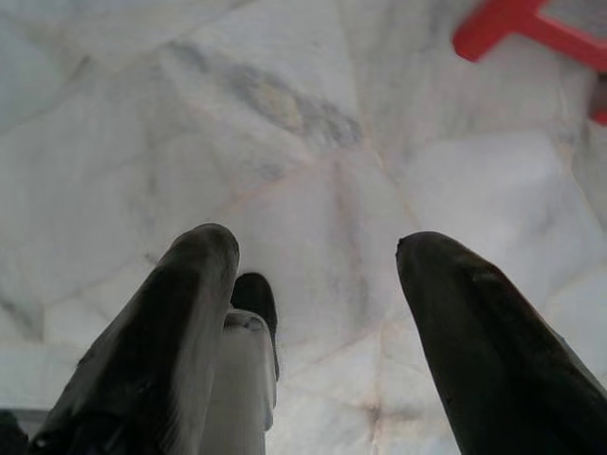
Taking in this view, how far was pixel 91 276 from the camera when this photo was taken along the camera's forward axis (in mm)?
674

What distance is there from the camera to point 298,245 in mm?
686

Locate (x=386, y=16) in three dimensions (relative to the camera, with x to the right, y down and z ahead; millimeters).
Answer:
(161, -373, 716)

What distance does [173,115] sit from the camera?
2.287 feet

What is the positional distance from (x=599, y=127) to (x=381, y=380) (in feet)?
2.051

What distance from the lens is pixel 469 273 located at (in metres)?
0.075

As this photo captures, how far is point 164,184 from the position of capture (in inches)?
27.09

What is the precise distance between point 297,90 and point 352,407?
22.69 inches

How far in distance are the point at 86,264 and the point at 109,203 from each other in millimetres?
116

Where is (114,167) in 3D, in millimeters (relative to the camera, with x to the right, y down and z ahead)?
(-335, -88, 690)

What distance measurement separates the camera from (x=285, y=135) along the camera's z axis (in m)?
0.699

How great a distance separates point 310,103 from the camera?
70.3 centimetres

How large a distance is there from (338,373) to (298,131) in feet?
1.437

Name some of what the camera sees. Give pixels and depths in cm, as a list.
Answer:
- stool [511, 24]: 60.7 cm

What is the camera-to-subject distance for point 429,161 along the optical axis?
2.298 ft
